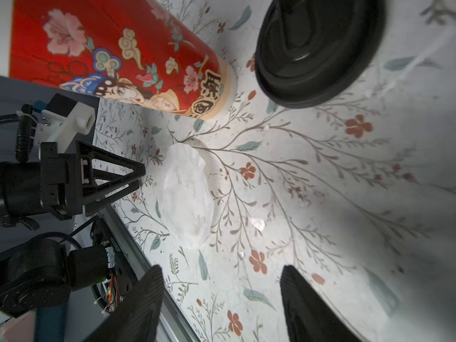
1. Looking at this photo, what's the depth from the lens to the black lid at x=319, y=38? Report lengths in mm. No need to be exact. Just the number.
126
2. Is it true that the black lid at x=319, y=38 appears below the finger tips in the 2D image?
no
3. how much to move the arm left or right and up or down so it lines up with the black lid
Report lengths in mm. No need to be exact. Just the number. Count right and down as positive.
[61, -103]
